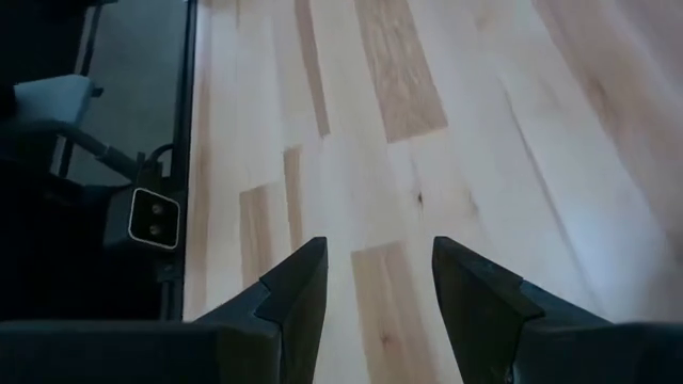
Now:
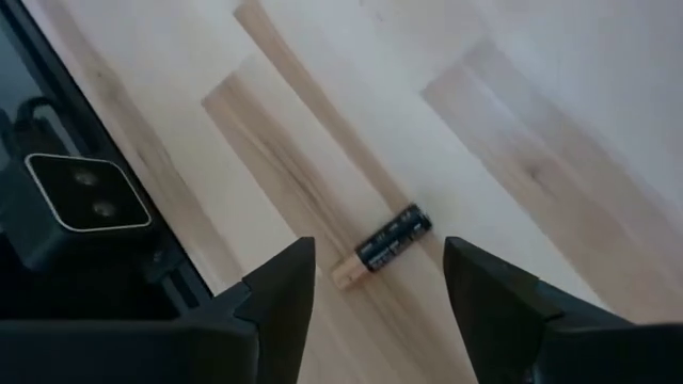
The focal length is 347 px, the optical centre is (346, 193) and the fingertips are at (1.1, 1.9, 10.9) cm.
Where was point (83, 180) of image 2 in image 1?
[155, 209]
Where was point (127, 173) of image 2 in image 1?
[182, 212]
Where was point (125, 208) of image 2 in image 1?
[165, 233]
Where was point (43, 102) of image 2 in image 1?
[168, 148]
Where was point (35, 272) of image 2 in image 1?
[105, 252]
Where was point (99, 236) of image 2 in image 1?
[141, 246]
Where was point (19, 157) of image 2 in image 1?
[134, 187]
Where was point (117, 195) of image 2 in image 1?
[166, 223]
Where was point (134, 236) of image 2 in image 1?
[162, 250]
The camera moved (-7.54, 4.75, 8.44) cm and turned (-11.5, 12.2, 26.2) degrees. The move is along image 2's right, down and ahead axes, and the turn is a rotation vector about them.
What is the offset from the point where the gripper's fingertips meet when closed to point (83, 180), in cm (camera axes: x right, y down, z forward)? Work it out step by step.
Match in image 1: (155, 209)
Lens distortion: small
Corrected for the turn = (155, 209) rotated by (11.5, -12.2, -26.2) degrees = (67, 251)
Parallax in y = 251 - 180 = 71 px
Pixels from centre = 251 - 193 = 58 px
Depth = (focal length * move down - pixels from centre * move ahead) / parallax = (347 * 4.75 - 58 * 8.44) / 71 = (1648.25 - 489.52) / 71 = 1158.73 / 71 = 16.3 cm
Right of the camera = (x - centre x) * depth / focal length = (83 - 346) * 16.3 / 347 = -12.4 cm
Down from the camera = (y - centre y) * depth / focal length = (180 - 193) * 16.3 / 347 = -0.6 cm
From the fingertips = (right, down, depth) - fingertips = (-12.4, -0.6, 16.3) - (1.1, 1.9, 10.9) = (-13.5, -2.5, 5.4) cm
Between the fingers? no
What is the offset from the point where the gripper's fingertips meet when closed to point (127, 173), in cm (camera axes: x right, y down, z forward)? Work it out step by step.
Match in image 1: (182, 212)
Lens distortion: small
Corrected for the turn = (182, 212) rotated by (11.5, -12.2, -26.2) degrees = (99, 239)
Parallax in y = 239 - 173 = 66 px
Pixels from centre = 239 - 193 = 46 px
Depth = (focal length * move down - pixels from centre * move ahead) / parallax = (347 * 4.75 - 46 * 8.44) / 66 = (1648.25 - 388.24) / 66 = 1260.01 / 66 = 19.1 cm
Right of the camera = (x - centre x) * depth / focal length = (127 - 346) * 19.1 / 347 = -12.1 cm
Down from the camera = (y - centre y) * depth / focal length = (173 - 193) * 19.1 / 347 = -1.1 cm
From the fingertips = (right, down, depth) - fingertips = (-12.1, -1.1, 19.1) - (1.1, 1.9, 10.9) = (-13.2, -3.0, 8.2) cm
Between the fingers? no
